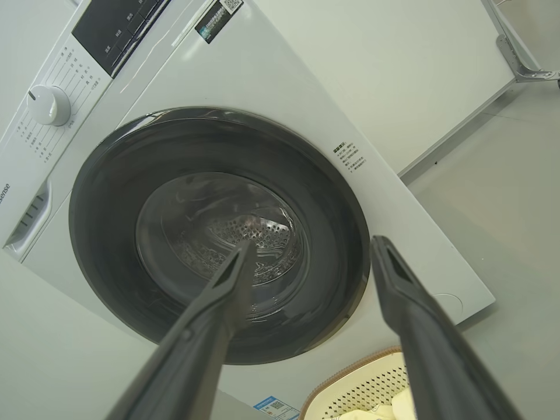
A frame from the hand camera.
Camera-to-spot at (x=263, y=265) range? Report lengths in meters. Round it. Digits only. 0.56
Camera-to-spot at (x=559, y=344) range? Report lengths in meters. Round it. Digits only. 0.42
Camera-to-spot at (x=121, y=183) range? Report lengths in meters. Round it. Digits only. 0.44
